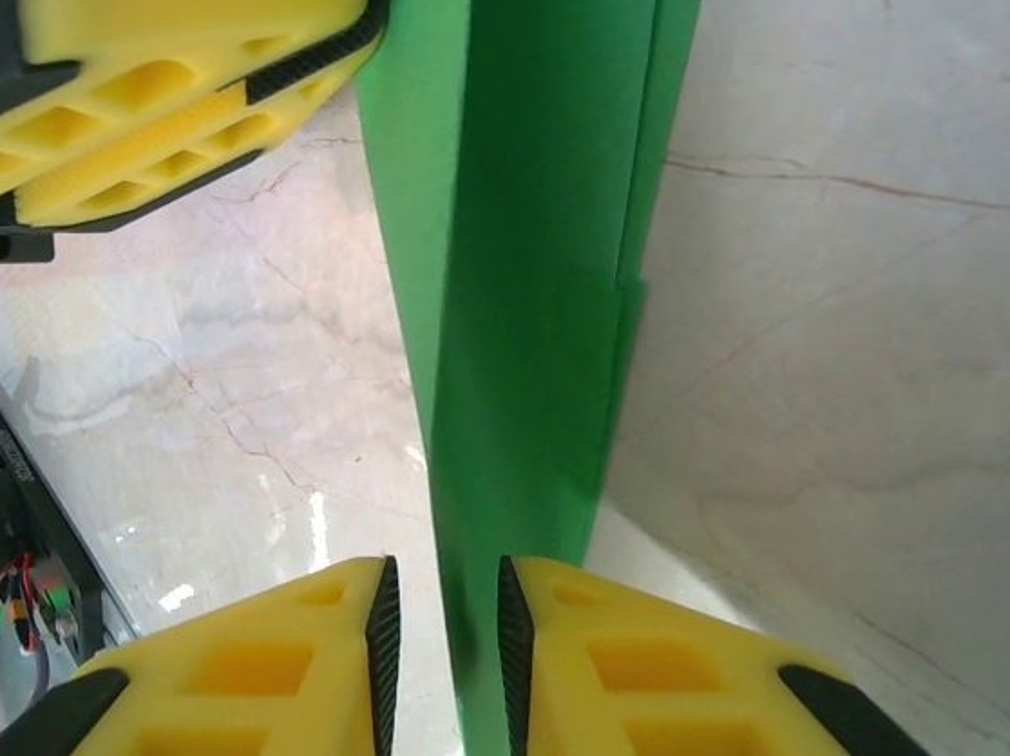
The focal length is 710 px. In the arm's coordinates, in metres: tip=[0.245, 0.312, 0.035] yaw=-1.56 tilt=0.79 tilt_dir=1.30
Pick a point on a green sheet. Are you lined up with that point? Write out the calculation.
Green sheet: at (520, 85)
Going straight down, the gripper lands at: (535, 536)
Offset right in the image ≈ -0.004 m
Offset up in the image ≈ 0.063 m
Image right, in the arm's axes = (cos(yaw), sin(yaw)) = (cos(-1.56), sin(-1.56)) = (0.011, -1.000)
Image up, in the arm's axes = (-sin(yaw), cos(yaw)) = (1.000, 0.011)
Move = offset right × image right + offset up × image up = -0.004 × (0.011, -1.000) + 0.063 × (1.000, 0.011) = (0.063, 0.005) m
New position = tip + move = (0.245, 0.312) + (0.063, 0.005) = (0.308, 0.317) m
Length of the move = √(0.063² + 0.005²) = 0.063 m
Lined up (within 0.02 m)? 0.063 ≥ 0.02, so no
